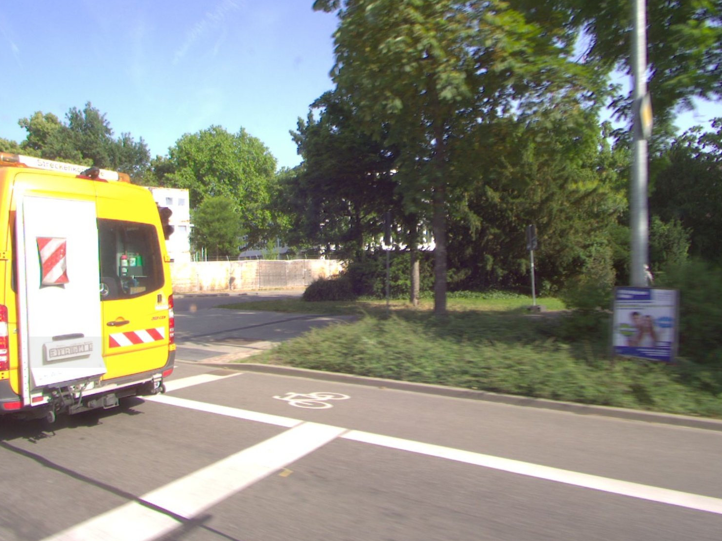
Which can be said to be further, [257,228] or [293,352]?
[257,228]

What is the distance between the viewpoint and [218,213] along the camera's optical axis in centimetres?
3648

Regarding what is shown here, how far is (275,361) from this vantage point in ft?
26.7

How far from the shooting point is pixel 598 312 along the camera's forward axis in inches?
336

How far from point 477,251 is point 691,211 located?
16625mm

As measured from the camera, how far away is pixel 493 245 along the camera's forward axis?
1014 inches

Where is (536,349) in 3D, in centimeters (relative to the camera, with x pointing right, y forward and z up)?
(250, 698, -108)

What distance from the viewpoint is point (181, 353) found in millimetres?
5432

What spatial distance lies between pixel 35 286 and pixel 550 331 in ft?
26.7

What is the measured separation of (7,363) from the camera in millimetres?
3976

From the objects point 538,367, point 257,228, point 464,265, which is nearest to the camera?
point 538,367

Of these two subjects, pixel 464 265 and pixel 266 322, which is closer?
pixel 266 322

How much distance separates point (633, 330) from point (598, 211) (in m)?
23.6

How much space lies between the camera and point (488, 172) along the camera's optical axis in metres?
9.14

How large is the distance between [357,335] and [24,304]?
4693 millimetres

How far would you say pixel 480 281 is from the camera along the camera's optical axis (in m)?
24.8

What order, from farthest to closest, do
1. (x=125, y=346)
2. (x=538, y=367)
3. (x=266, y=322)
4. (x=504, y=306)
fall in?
(x=504, y=306) → (x=266, y=322) → (x=538, y=367) → (x=125, y=346)

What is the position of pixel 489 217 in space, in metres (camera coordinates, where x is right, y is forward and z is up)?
(6.23, 23.73, 2.45)

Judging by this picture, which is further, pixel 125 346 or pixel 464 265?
pixel 464 265

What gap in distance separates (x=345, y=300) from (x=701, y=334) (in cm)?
1688

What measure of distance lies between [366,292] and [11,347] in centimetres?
1954

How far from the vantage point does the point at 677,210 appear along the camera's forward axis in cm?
3333

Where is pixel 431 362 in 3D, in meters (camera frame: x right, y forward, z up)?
(1.00, 6.90, -1.26)
